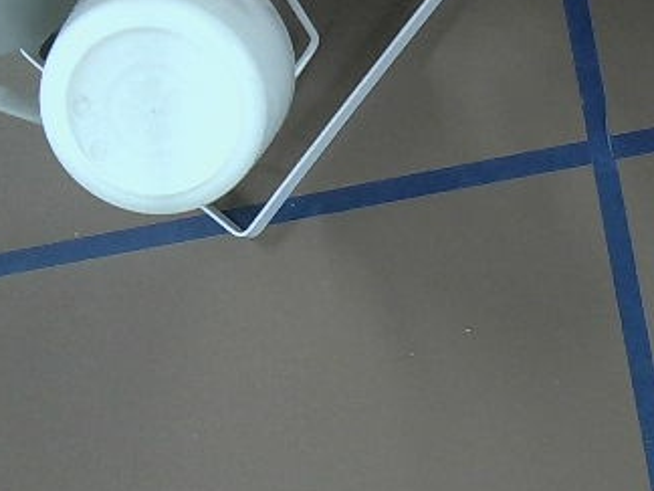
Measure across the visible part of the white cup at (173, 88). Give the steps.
Physical size ≈ 5.7 cm
Endpoints: (67, 24), (268, 145)
Apparent size = √((268 - 67)² + (145 - 24)²) = 235 px
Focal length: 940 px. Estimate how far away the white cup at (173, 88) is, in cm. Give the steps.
Distance = focal length × physical size / apparent size = 940 × 5.7 / 235 = 22.8 cm
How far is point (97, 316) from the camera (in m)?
0.41
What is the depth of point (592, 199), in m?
0.38
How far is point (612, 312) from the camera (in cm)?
38.1
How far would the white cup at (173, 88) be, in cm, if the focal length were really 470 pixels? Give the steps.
Distance = focal length × physical size / apparent size = 470 × 5.7 / 235 = 11.4 cm
